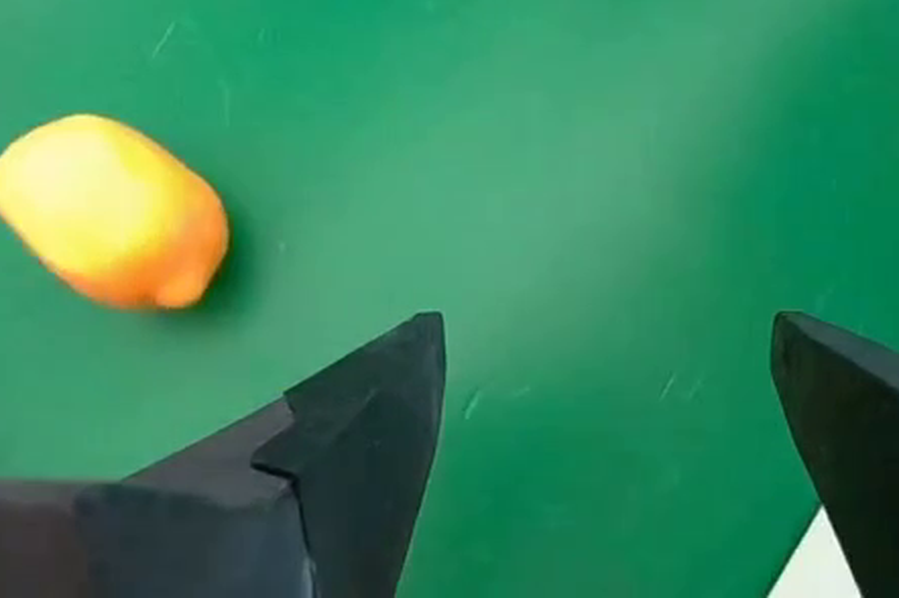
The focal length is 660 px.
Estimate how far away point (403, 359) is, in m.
0.086
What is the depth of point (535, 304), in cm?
24.6
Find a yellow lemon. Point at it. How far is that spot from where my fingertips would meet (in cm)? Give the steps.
Where the fingertips would meet: pixel (609, 354), depth ~ 11.0 cm
Yellow lemon: pixel (116, 214), depth ~ 19.1 cm
Forward = object depth - fingertip depth = 19.1 - 11.0 = 8.1 cm
Right of the fingertips ~ -13.6 cm
Down from the fingertips ~ -2.6 cm
Total distance = sqrt(forward**2 + right**2 + down**2) = sqrt(8.1**2 + (-13.6)**2 + (-2.6)**2) = 16.0 cm
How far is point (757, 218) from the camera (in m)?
0.263
